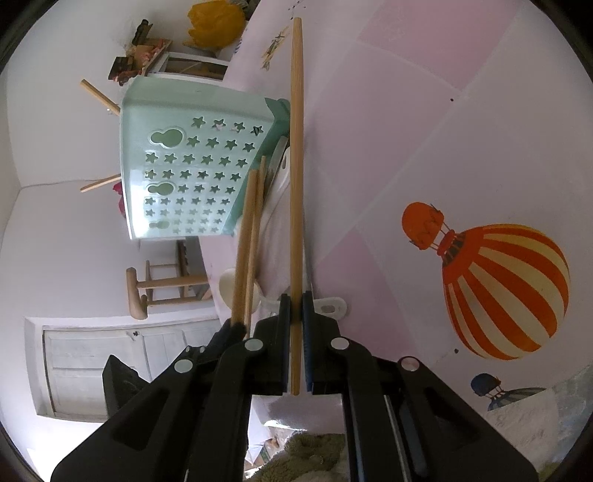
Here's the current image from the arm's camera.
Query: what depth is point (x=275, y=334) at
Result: 89 mm
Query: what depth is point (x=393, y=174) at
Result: 109 mm
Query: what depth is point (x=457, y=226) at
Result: 81 mm
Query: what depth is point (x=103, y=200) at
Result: 1784 mm
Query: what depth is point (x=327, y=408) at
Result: 156 mm
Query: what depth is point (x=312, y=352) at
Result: 79 mm
